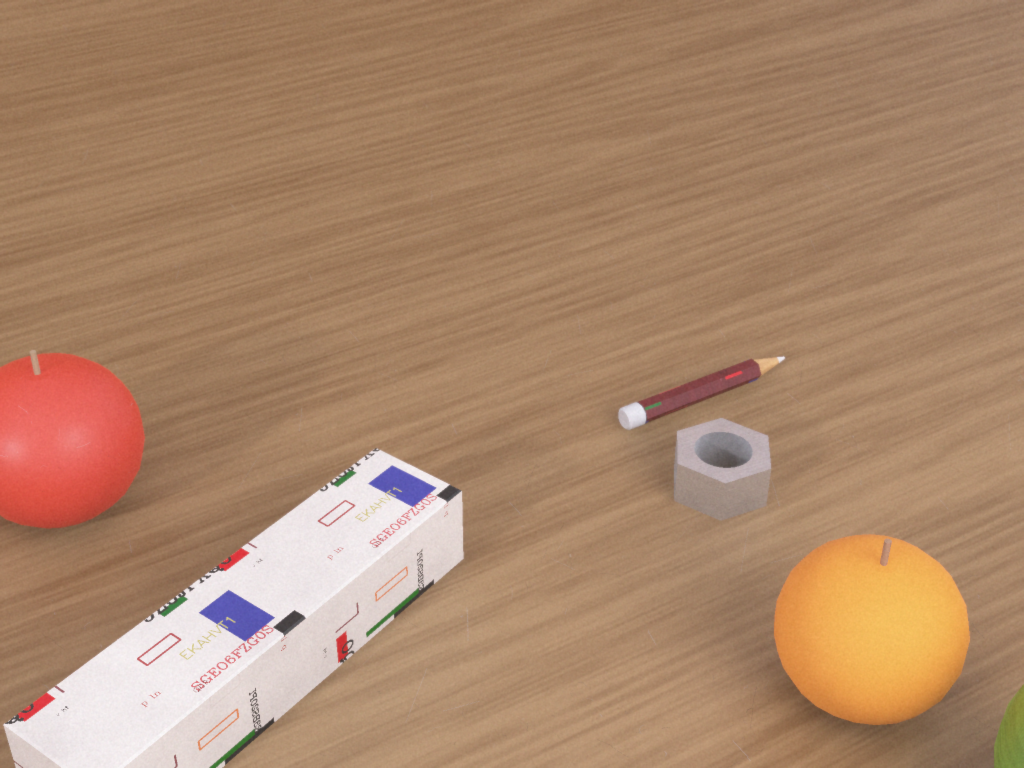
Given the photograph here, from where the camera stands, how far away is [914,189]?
0.850m

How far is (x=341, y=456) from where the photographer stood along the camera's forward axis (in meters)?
0.649

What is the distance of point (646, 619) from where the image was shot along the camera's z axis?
0.568 m

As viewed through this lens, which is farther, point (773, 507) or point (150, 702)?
point (773, 507)

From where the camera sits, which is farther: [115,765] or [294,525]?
[294,525]

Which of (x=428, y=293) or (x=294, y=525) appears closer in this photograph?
(x=294, y=525)

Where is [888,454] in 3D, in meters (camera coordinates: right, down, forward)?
(0.165, 0.031, 0.652)

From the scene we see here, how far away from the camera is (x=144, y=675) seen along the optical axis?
1.621 feet

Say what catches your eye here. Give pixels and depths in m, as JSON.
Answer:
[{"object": "pencil", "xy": [694, 392], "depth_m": 0.674}]

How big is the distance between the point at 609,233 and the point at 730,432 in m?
0.209

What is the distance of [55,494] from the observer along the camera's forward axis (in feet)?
1.886

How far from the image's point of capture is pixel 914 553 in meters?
0.511

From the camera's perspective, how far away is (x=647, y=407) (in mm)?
663

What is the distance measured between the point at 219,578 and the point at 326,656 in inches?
1.88

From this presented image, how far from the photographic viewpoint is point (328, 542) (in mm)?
548

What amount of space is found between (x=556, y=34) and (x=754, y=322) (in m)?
0.375

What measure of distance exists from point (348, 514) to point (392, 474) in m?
0.028

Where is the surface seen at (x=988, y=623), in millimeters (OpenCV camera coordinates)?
(182, 92, 567)
